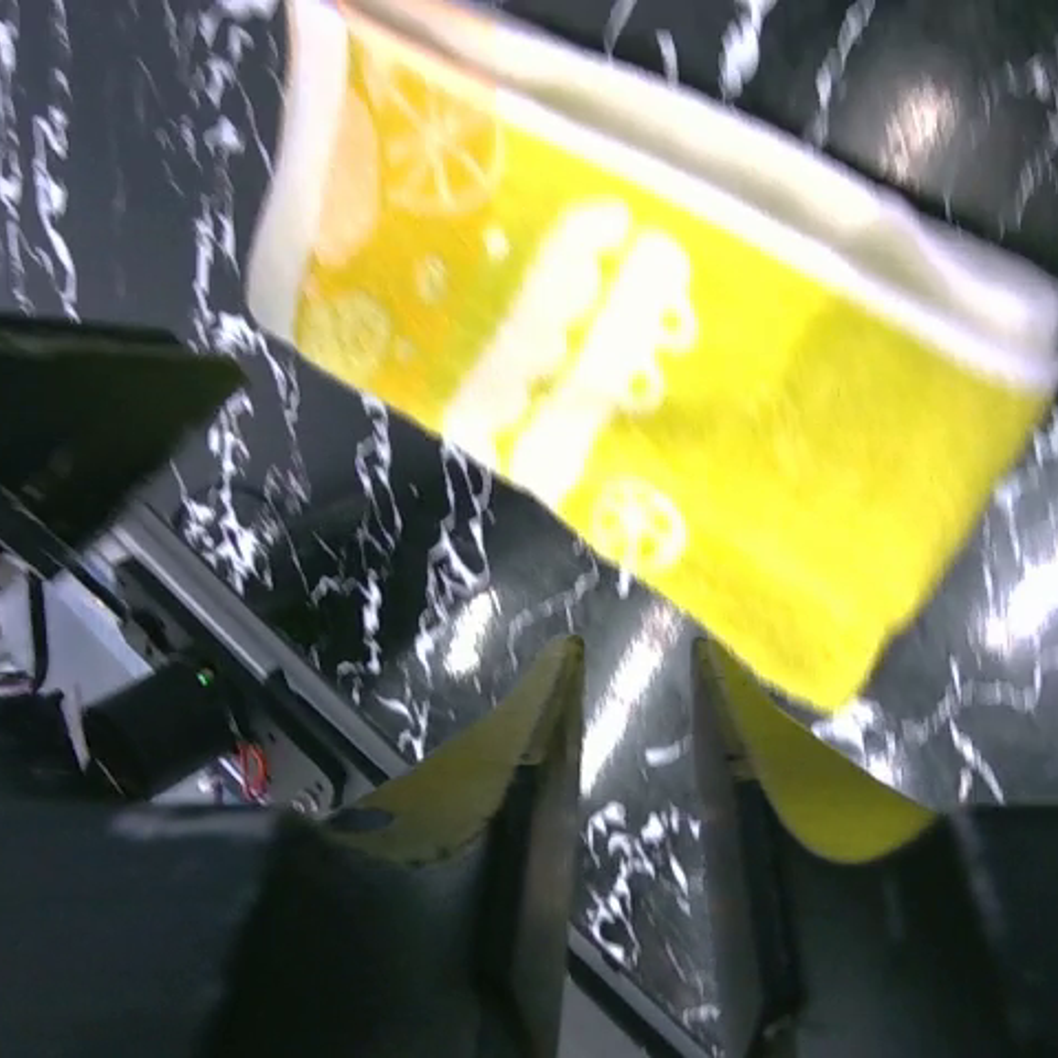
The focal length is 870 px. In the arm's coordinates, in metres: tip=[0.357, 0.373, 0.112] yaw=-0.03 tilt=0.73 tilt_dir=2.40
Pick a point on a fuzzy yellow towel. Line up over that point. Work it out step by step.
Fuzzy yellow towel: pixel (772, 395)
Going straight down, the gripper lands at: (835, 495)
Error right in the image ≈ -0.019 m
Error up in the image ≈ 0.022 m
Image right, in the arm's axes = (cos(yaw), sin(yaw)) = (cos(-0.03), sin(-0.03)) = (1.000, -0.030)
Image up, in the arm's axes = (-sin(yaw), cos(yaw)) = (0.030, 1.000)
Move = error right · image right + error up · image up = -0.019 · (1.000, -0.030) + 0.022 · (0.030, 1.000) = (-0.018, 0.023) m
New position = tip + move = (0.357, 0.373) + (-0.018, 0.023) = (0.339, 0.396) m
Length of the move = √((-0.018)² + 0.023²) = 0.029 m
Lined up before moving (within 0.02 m)? 0.029 ≥ 0.02, so no
